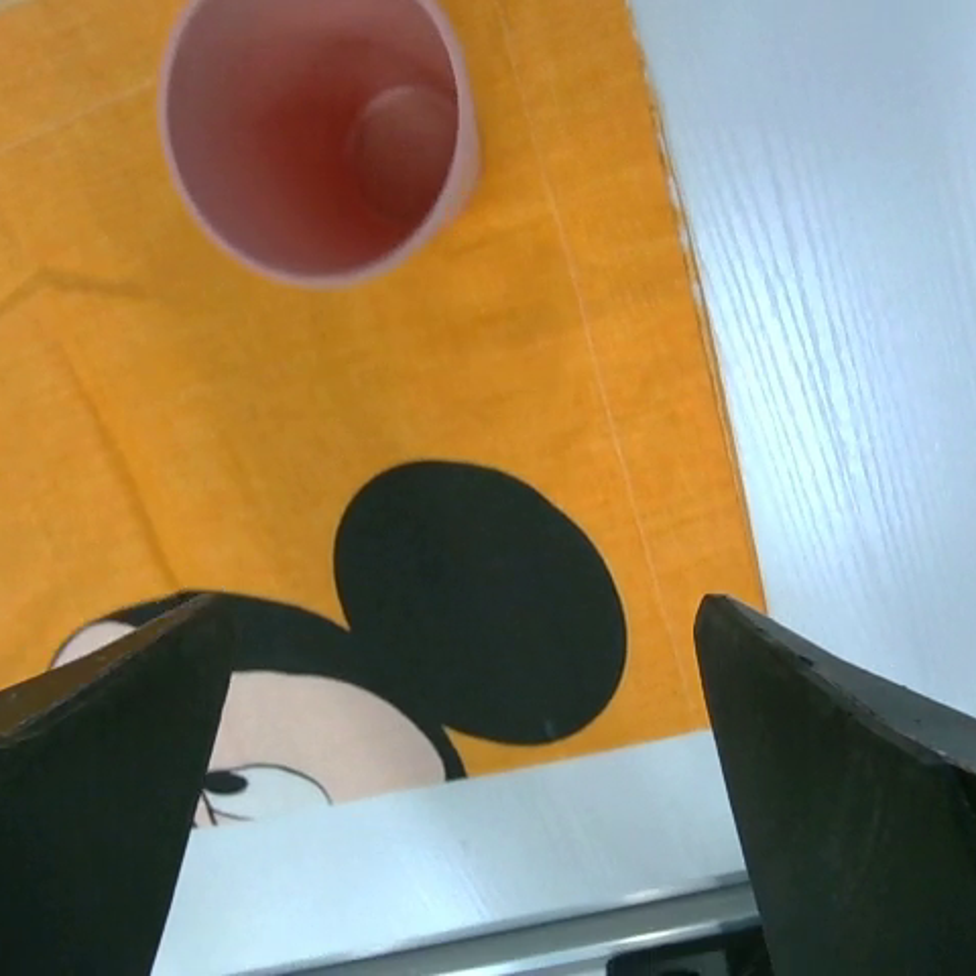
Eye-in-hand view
The straight-line distance between the gripper tips and the cup at (316, 116) is twenty-three centimetres.
